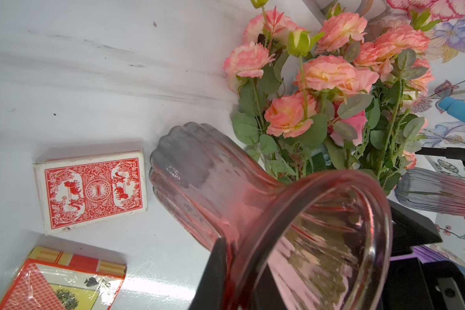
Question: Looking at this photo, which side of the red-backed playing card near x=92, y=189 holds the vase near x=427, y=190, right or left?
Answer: right

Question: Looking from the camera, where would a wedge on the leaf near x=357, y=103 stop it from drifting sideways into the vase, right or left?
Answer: right

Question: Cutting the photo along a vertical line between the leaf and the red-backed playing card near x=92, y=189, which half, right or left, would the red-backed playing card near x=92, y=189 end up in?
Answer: left

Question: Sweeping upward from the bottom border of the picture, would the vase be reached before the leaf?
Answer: yes

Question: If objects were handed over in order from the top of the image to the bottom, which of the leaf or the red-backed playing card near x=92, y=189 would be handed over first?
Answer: the leaf

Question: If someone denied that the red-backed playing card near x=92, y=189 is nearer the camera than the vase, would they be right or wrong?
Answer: wrong

